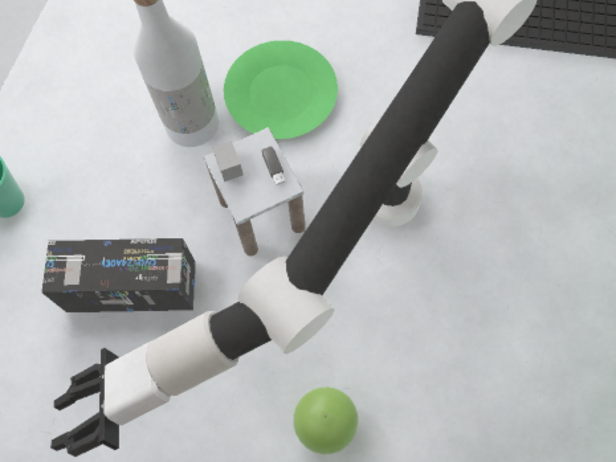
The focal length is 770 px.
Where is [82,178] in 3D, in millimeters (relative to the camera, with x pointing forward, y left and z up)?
(1064, 307, 73)

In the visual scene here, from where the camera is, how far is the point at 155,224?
103.6 centimetres

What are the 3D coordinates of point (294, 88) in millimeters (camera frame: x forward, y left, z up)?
(1099, 19, 205)

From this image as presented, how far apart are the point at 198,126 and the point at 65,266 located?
25.2 cm

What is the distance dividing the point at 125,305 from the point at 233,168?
227mm

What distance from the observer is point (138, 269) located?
918mm

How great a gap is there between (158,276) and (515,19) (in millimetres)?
490

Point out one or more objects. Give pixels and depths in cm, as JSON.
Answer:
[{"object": "box", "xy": [119, 276], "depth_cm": 91.5}, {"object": "USB stick", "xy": [273, 164], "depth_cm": 91.0}, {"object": "keyboard", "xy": [596, 19], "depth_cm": 111.0}]

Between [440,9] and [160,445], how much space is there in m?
0.715

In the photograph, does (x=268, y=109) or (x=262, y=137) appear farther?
(x=268, y=109)

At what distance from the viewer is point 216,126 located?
1075mm

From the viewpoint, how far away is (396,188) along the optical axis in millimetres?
943

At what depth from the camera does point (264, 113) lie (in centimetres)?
108.6

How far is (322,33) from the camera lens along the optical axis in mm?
1135

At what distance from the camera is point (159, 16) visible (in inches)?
33.08

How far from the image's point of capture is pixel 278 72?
110.9 centimetres

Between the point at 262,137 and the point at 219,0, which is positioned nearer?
the point at 262,137

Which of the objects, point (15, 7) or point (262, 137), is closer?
point (262, 137)
